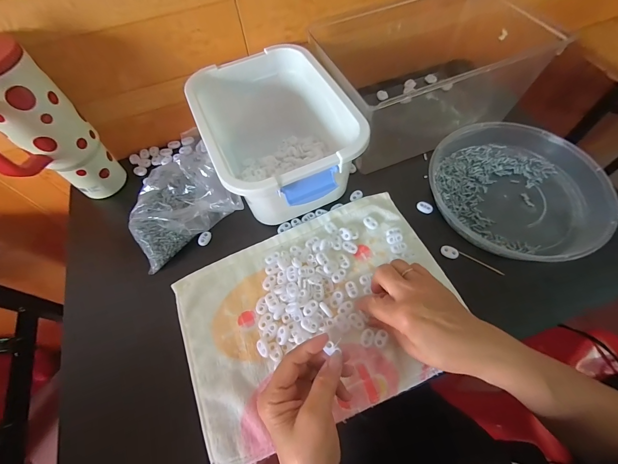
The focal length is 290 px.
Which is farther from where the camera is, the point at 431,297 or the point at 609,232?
the point at 609,232

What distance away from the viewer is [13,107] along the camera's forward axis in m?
0.328

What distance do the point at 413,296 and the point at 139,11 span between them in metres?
0.477

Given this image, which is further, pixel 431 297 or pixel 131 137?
pixel 131 137

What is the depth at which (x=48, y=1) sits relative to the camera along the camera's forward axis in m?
0.333

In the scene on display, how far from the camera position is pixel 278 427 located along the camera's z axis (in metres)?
0.248

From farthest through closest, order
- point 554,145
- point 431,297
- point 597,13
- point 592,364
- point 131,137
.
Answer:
1. point 597,13
2. point 592,364
3. point 131,137
4. point 554,145
5. point 431,297

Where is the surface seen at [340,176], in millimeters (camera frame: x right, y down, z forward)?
(48, -84, 438)

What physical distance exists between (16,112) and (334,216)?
1.313ft

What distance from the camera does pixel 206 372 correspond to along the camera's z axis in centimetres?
33.9

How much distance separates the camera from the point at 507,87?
18.45 inches

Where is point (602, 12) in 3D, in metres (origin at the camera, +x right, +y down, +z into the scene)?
(0.778, -0.581, 0.771)

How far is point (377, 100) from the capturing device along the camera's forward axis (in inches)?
22.06

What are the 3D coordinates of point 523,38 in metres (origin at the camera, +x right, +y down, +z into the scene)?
(0.378, -0.341, 0.513)

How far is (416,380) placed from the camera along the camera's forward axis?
32.7 cm

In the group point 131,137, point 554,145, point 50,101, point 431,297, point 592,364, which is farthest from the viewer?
point 592,364

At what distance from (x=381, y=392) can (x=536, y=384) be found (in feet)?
0.475

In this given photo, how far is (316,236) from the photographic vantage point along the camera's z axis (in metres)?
0.413

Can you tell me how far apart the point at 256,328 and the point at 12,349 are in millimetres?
631

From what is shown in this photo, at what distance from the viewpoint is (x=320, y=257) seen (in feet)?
1.270

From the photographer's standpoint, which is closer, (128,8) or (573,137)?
(128,8)

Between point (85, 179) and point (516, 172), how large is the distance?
0.662 m

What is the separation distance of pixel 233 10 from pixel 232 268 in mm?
358
